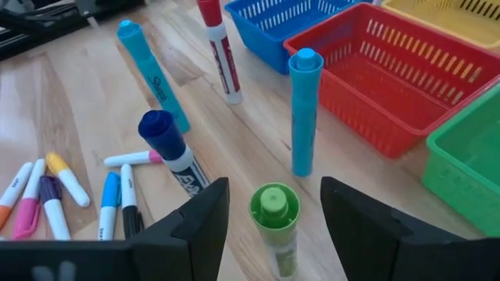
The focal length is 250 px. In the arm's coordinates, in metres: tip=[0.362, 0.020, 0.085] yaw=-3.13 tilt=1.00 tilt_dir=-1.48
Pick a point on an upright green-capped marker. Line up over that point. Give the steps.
Upright green-capped marker: at (274, 222)
Where the gripper would land: (281, 246)
Error right in the picture ~ -0.001 m
Error up in the picture ~ -0.020 m (measured parallel to the ground, though from here the point appears above the landing spot)
Picture right, in the arm's axes = (cos(yaw), sin(yaw)) = (cos(-3.13), sin(-3.13)) = (-1.000, -0.012)
Picture up, in the arm's axes = (-sin(yaw), cos(yaw)) = (0.012, -1.000)
Move = error right * picture right + error up * picture up = -0.001 * (-1.000, -0.012) + (-0.020) * (0.012, -1.000) = (0.001, 0.020) m
New position = tip + move = (0.362, 0.020) + (0.001, 0.020) = (0.363, 0.040) m
Distance to move = sqrt(0.001**2 + 0.020**2) = 0.02002 m
Lined up before moving (within 0.02 m)? 0.02002 >= 0.02, so no
